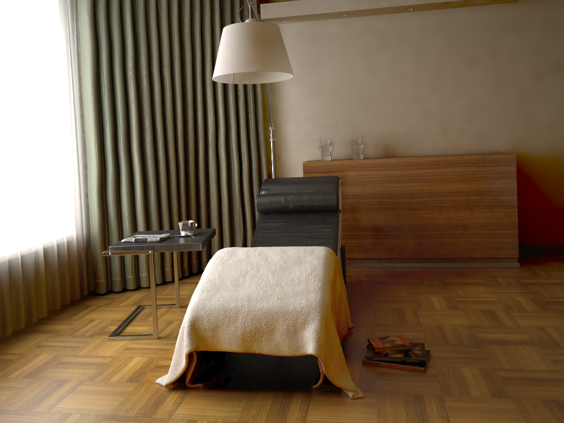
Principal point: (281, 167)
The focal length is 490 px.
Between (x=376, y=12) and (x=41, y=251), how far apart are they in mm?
3218

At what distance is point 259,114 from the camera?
4324 mm

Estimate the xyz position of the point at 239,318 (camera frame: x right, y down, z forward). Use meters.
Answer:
(-0.18, 0.63, 2.03)

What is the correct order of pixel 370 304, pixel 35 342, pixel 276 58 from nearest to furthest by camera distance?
pixel 276 58, pixel 35 342, pixel 370 304

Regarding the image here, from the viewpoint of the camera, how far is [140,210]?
3662mm

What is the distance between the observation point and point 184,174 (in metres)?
3.93

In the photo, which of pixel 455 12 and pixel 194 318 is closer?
pixel 194 318

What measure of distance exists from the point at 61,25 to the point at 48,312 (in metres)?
1.96

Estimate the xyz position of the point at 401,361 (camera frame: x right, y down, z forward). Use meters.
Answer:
(0.54, 0.88, 2.21)

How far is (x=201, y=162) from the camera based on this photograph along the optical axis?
4049mm

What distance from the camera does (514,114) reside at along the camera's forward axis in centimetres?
418

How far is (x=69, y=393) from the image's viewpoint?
2103 millimetres

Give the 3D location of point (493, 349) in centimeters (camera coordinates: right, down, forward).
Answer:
(102, 88, 235)

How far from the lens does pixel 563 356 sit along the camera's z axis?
88.2 inches

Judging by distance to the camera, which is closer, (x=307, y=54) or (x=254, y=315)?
(x=254, y=315)

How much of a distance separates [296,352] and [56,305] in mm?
1940

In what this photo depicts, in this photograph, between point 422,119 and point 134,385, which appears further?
point 422,119

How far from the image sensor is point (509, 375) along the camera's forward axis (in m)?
2.09

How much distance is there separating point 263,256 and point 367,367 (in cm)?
69

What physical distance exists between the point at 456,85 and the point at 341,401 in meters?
3.12

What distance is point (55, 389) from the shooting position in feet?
7.03

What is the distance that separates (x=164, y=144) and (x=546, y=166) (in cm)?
321

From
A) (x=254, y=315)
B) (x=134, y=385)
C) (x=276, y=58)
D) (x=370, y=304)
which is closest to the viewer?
(x=254, y=315)
